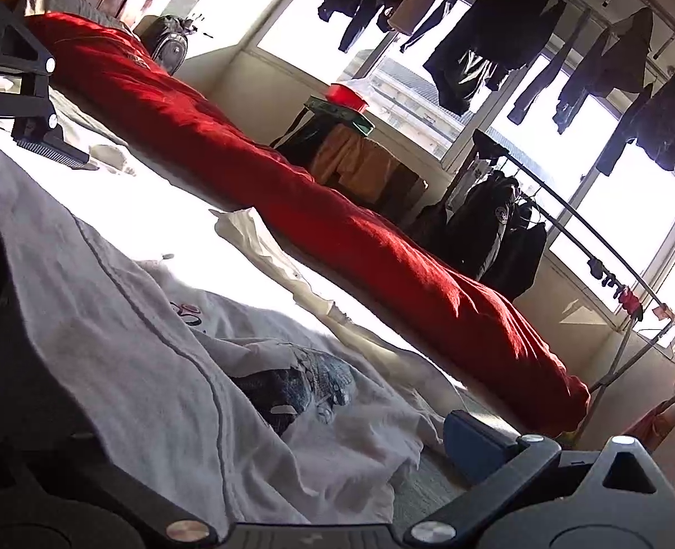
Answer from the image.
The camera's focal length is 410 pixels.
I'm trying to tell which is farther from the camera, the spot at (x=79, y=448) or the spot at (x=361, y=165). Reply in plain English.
It would be the spot at (x=361, y=165).
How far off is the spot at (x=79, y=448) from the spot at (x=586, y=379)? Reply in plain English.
The distance is about 2.843 metres.
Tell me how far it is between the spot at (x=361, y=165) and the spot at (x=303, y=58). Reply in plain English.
They're about 1.186 metres apart.
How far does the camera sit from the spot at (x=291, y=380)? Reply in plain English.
About 0.256 metres.
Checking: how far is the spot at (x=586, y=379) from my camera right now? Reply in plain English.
Maybe 2.285 metres.
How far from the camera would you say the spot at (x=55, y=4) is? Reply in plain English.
I'd estimate 0.929 metres.
